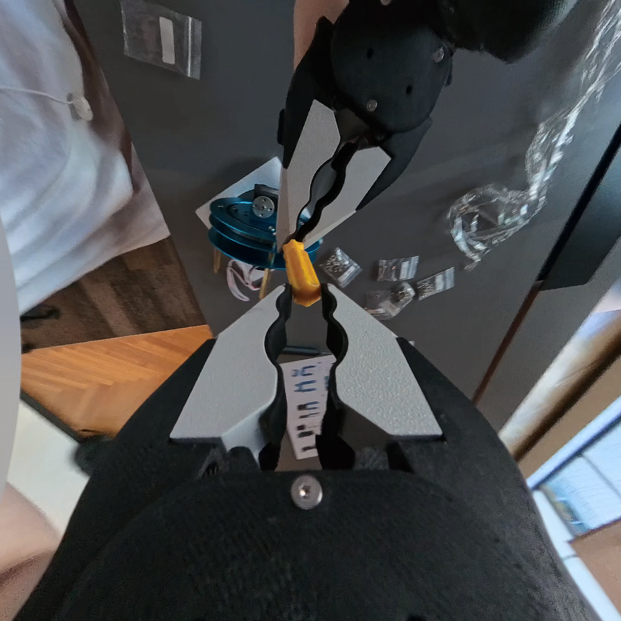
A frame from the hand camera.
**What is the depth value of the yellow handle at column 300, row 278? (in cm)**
Its depth is about 15.2 cm.

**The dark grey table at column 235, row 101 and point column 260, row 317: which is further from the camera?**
The dark grey table at column 235, row 101 is further away.

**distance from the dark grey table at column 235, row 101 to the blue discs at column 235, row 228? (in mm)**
~144 mm

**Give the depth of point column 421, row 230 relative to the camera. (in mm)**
379 mm.

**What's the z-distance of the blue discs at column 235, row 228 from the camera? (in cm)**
About 23.3 cm from the camera.

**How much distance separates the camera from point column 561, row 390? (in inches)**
That's 123.5 in.

